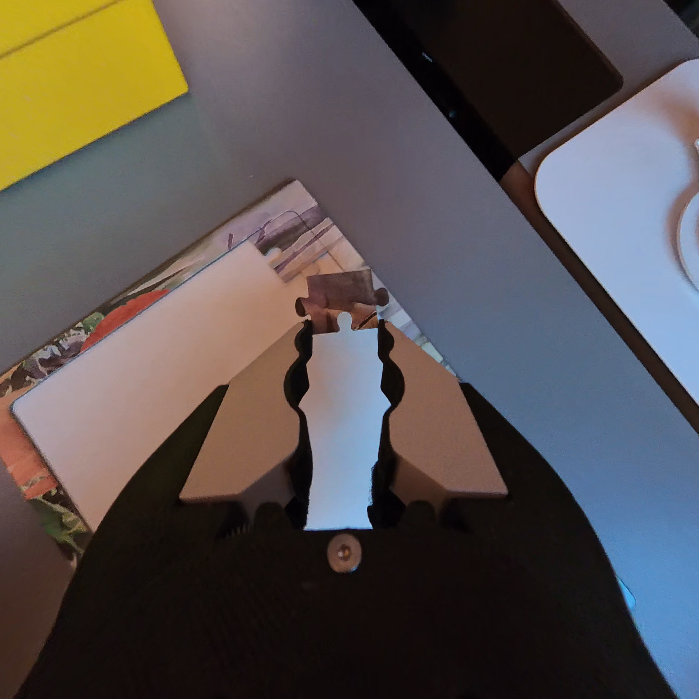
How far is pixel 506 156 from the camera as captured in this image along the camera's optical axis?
187 millimetres

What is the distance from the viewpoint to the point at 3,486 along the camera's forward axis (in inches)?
5.94

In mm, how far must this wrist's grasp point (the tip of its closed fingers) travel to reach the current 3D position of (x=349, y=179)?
93

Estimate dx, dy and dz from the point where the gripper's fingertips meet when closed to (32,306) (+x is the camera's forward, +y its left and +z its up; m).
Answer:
(0.009, 0.174, 0.011)

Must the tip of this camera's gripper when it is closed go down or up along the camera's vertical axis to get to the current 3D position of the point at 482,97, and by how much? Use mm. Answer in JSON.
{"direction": "up", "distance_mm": 147}

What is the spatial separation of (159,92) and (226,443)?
0.697 feet

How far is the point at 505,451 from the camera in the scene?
0.072 m

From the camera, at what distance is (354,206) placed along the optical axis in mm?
176

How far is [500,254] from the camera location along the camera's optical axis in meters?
0.175

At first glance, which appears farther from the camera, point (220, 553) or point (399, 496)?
point (399, 496)

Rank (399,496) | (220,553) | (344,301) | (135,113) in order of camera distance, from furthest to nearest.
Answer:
1. (135,113)
2. (344,301)
3. (399,496)
4. (220,553)

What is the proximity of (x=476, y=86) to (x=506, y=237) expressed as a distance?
0.102 m

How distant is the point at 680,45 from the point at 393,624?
0.360 metres

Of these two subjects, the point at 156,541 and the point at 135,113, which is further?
the point at 135,113

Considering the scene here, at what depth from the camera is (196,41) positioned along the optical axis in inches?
7.26

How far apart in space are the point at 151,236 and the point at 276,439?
0.528ft

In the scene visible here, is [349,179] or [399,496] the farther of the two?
[349,179]

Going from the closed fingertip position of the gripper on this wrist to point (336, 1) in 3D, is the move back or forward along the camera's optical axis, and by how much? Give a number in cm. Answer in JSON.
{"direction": "forward", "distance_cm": 3.8}

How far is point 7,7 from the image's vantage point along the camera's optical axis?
0.113 m

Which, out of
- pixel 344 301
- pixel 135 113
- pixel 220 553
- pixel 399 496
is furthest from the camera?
pixel 135 113

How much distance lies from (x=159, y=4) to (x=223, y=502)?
29.6cm

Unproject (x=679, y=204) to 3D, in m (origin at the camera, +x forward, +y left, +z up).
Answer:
(0.179, -0.202, 0.089)

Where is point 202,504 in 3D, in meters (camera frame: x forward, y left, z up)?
(0.062, 0.031, -0.033)

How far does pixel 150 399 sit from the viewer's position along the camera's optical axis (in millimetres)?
159

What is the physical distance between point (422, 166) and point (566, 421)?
0.172m

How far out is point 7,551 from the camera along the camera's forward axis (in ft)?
0.484

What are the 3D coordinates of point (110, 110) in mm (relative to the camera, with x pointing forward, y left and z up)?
(164, 134, 133)
